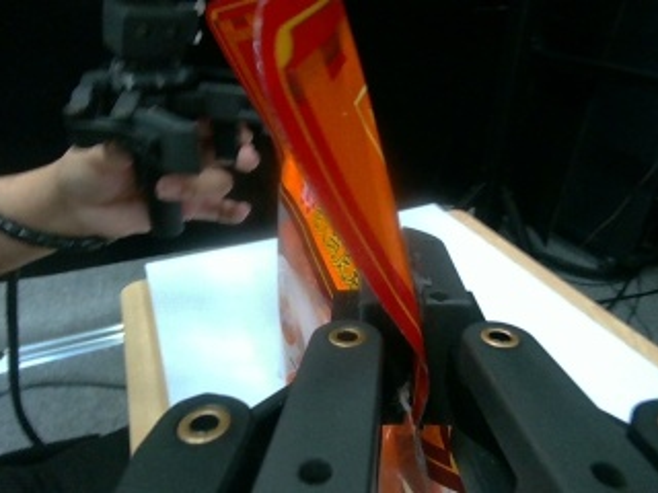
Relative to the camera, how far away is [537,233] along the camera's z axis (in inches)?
65.42

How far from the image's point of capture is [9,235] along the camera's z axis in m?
0.351

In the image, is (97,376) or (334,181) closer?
(334,181)

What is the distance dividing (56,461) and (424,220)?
588mm

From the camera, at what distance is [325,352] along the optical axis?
0.068m

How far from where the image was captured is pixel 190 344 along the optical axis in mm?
520

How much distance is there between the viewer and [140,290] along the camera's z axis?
0.621 metres

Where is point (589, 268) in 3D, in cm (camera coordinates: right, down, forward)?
(100.7, 8.3, 167.1)

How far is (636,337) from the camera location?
0.536 m

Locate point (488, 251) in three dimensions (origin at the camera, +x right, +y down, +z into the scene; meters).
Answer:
(0.248, 0.008, 0.681)

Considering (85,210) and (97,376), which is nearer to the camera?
(85,210)

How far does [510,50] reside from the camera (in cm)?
145.9

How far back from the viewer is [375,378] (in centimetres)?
6.2

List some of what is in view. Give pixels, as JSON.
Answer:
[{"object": "orange film", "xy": [350, 185]}]

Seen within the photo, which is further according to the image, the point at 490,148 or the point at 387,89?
the point at 490,148

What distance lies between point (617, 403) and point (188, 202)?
1.492 feet

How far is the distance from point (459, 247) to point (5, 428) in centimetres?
120.3

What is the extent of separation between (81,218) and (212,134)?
0.128 m
